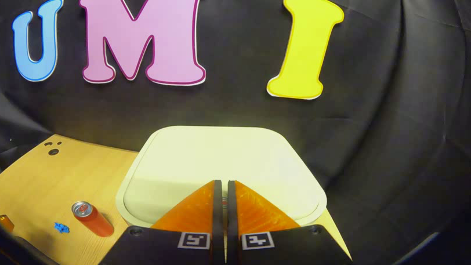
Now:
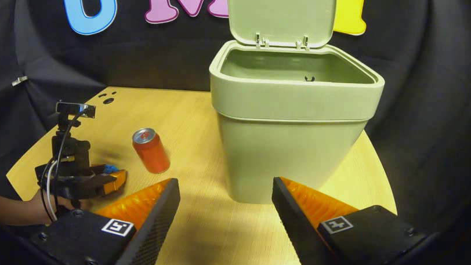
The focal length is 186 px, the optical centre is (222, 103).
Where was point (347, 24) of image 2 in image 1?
[301, 88]
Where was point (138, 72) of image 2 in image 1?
[80, 127]
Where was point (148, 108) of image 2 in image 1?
[89, 168]
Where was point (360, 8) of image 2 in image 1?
[318, 68]
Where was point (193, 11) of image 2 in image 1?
[130, 74]
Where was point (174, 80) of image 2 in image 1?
[114, 140]
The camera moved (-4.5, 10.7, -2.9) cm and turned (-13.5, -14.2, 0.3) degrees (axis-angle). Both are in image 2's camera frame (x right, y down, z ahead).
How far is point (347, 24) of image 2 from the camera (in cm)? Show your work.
Match in image 1: (301, 88)
Lens distortion: too large to triangulate
Depth by eye ≈ 39.0 cm
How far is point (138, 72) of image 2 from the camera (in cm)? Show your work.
Match in image 1: (80, 127)
Lens distortion: too large to triangulate
Depth by eye ≈ 70.5 cm
